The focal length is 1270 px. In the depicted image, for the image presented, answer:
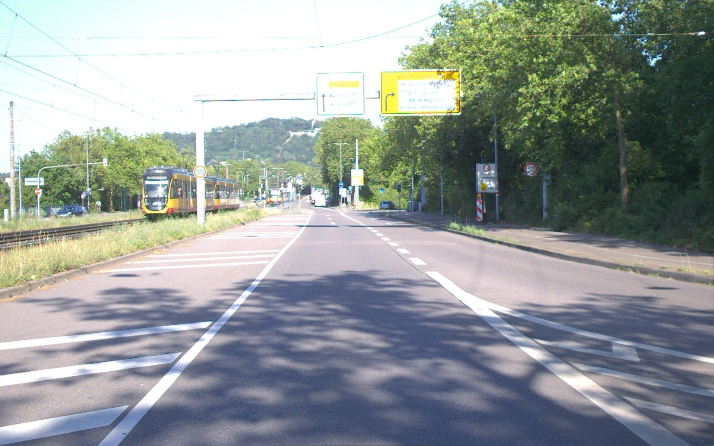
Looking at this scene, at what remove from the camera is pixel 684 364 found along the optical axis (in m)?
12.2

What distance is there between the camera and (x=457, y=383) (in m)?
10.6

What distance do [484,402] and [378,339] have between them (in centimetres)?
442

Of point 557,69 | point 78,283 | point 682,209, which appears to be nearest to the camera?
point 78,283

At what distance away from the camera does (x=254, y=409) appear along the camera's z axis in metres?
9.32

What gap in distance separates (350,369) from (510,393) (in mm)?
1840

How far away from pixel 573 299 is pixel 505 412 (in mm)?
10912

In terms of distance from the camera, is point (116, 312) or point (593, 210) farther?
point (593, 210)

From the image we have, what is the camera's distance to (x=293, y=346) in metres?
13.2

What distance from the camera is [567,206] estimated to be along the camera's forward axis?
53.2 m

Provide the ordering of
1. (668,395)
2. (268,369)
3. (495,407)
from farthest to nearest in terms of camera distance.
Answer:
(268,369)
(668,395)
(495,407)

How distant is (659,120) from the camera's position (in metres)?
64.5

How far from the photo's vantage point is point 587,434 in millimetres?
8307

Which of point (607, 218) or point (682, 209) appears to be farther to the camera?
point (607, 218)

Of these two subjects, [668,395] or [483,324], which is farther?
[483,324]

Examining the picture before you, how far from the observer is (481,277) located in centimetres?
2452

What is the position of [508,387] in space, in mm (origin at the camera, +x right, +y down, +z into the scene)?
(1252, 1366, 10334)

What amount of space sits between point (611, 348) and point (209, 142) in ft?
150

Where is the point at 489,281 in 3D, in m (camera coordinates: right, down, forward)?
(2.48, 1.15, 23.45)

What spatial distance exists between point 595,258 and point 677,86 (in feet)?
104

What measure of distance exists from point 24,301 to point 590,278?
1115 centimetres

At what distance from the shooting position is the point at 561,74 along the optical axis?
149 feet

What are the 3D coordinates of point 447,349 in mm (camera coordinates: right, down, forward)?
(948, 1324, 12923)
